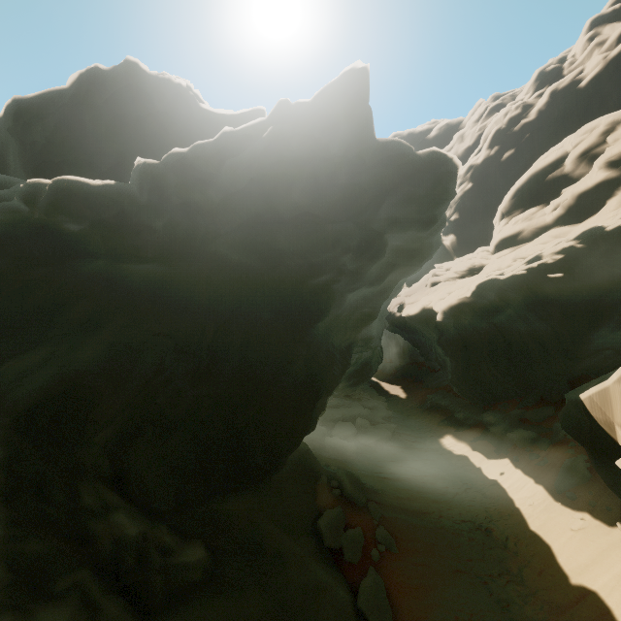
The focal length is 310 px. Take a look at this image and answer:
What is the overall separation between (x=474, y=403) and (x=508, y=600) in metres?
19.1

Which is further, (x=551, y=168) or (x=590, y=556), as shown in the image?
(x=551, y=168)

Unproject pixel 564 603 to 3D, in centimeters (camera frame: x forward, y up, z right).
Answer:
(964, -908, 788)

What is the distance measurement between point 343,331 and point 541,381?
16.2 meters

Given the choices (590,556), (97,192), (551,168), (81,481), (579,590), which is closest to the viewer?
(81,481)

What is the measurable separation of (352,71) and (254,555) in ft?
54.6

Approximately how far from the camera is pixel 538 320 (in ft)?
62.4

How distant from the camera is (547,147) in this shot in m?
41.8

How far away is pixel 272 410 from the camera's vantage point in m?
10.8

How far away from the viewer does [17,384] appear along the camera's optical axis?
8688 millimetres

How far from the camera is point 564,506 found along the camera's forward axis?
42.7 feet

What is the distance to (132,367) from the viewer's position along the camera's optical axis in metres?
9.81

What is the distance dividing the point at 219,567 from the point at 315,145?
14052 millimetres

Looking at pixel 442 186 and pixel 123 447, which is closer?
pixel 123 447

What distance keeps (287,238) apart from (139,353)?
6553 mm

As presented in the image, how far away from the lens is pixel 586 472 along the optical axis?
13.4 meters

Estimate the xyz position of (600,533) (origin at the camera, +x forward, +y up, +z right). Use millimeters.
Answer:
(11352, -8141, 10589)

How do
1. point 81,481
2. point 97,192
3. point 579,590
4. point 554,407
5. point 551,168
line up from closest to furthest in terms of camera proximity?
point 81,481 < point 579,590 < point 97,192 < point 554,407 < point 551,168

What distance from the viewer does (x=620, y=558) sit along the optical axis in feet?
33.4

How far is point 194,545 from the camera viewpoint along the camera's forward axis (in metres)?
8.95

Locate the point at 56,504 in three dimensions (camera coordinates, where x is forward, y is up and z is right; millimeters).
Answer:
(7934, -4946, -6483)

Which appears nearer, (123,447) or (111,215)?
(123,447)

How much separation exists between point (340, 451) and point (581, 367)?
54.4 ft
